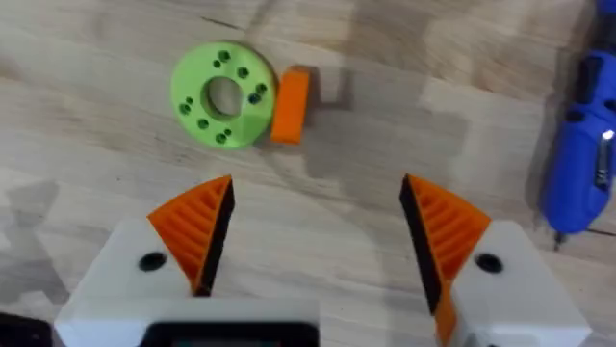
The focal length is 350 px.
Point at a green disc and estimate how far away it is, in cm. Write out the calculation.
Location: (218, 59)
Opposite edges: (223, 42), (223, 147)
Size in pixels = 147 - 42 = 105 px
True size: about 8.7 cm
Depth = focal length * true size / size in pixels = 350 * 8.7 / 105 = 29.0 cm
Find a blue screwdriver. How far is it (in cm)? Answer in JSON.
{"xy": [578, 183], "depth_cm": 29.0}
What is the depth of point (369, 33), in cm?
29.0
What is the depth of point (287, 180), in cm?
34.3
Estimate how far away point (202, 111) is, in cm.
29.7
